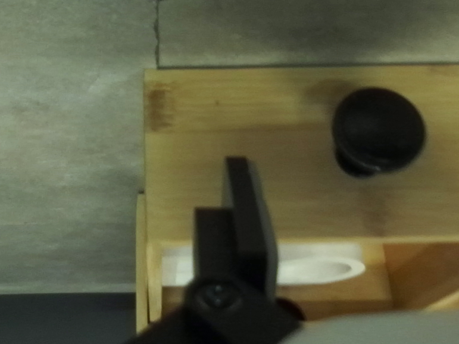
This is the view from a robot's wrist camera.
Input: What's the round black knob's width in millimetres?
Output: around 30 mm
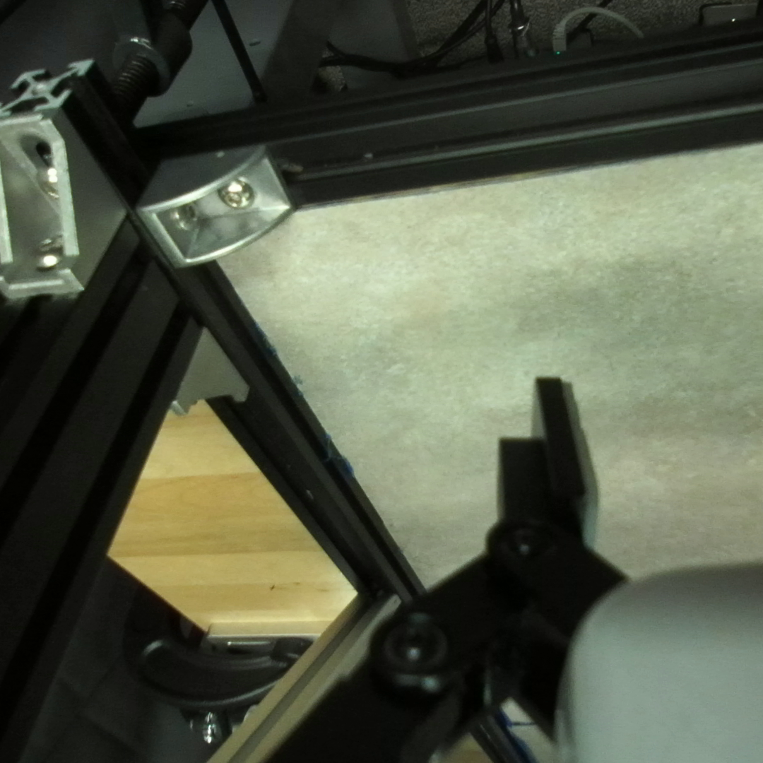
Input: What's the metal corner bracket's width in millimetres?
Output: around 25 mm
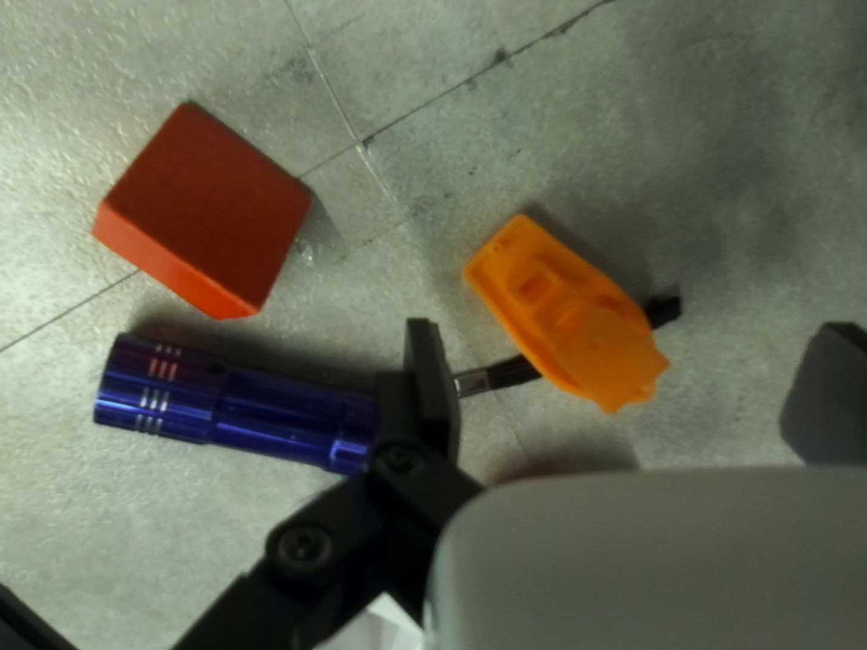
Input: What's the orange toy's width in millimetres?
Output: around 29 mm
